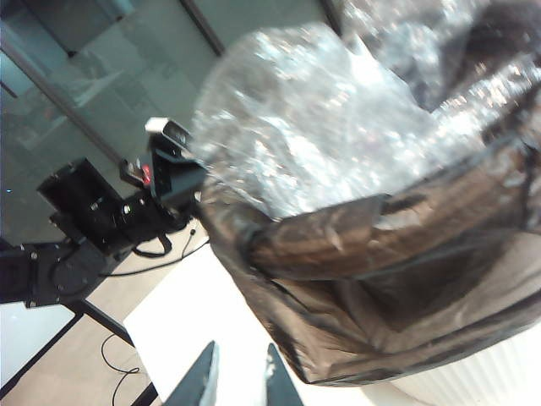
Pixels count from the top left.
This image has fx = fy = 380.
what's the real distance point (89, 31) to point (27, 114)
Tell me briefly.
Estimated: 0.61 metres.
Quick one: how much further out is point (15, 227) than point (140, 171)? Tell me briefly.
By about 1.91 metres.
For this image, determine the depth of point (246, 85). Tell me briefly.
0.21 metres, roughly.
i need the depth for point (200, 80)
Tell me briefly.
Maybe 2.66 metres.
